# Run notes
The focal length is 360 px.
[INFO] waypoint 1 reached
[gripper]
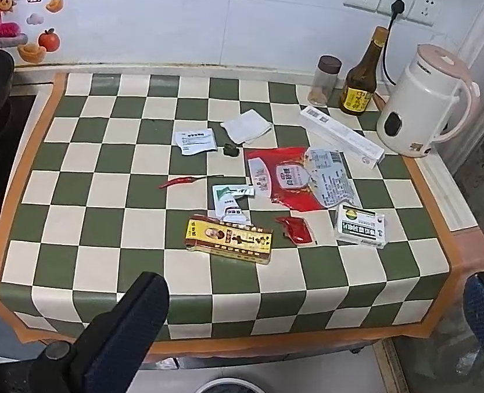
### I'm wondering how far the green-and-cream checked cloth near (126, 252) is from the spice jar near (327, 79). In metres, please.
Approx. 0.602 m

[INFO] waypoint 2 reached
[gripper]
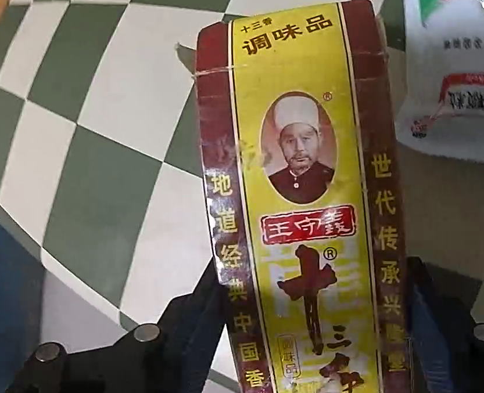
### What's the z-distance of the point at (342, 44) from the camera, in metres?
Approx. 0.090 m

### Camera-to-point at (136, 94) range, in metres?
Approx. 0.156 m

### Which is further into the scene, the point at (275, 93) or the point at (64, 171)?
The point at (64, 171)

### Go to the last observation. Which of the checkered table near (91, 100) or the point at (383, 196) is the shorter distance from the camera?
The point at (383, 196)

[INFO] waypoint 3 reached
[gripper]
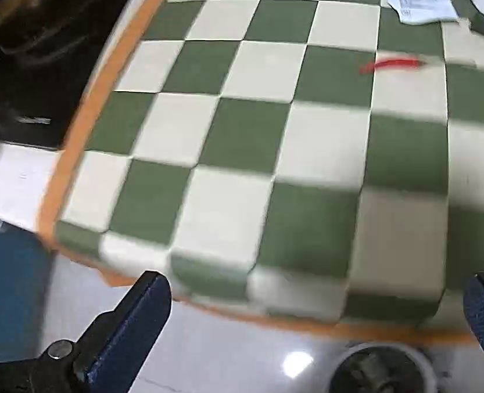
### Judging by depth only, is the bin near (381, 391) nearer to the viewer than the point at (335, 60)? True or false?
False

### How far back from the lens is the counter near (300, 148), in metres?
Approx. 0.308 m

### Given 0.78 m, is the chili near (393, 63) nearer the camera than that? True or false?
True

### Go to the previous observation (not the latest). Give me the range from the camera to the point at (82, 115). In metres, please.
Approx. 0.172 m

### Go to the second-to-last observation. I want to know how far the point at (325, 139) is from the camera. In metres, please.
Approx. 0.091 m

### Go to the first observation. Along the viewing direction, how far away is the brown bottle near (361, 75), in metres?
Approx. 0.787 m

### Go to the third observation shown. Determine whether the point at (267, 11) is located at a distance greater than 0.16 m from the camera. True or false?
True

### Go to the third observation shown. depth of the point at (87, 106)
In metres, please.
Approx. 0.395 m

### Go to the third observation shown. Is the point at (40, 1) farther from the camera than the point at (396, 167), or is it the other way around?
The point at (40, 1)

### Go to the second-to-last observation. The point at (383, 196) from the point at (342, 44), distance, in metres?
Approx. 0.044 m

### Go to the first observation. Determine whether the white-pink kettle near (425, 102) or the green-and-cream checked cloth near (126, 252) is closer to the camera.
The green-and-cream checked cloth

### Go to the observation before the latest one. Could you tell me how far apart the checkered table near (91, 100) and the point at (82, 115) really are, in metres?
Approx. 0.009 m

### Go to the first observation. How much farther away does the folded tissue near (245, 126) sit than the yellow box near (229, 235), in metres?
Approx. 0.190 m

